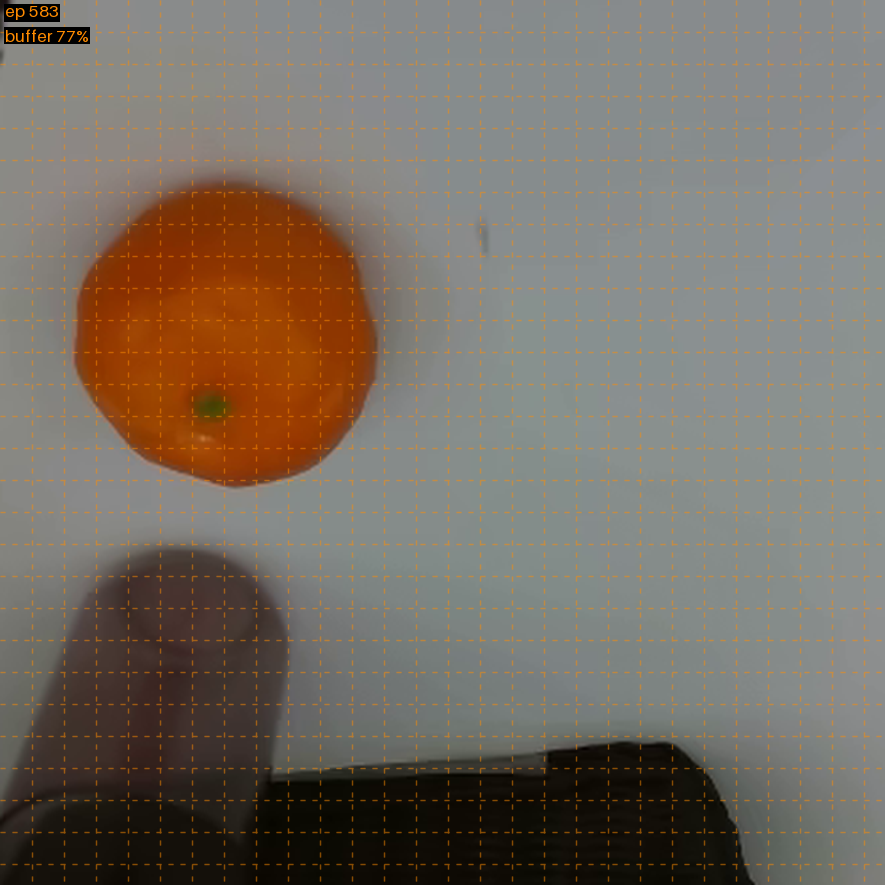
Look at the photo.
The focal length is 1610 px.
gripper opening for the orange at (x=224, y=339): 0.074 m.
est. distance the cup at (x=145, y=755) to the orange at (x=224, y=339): 0.118 m.
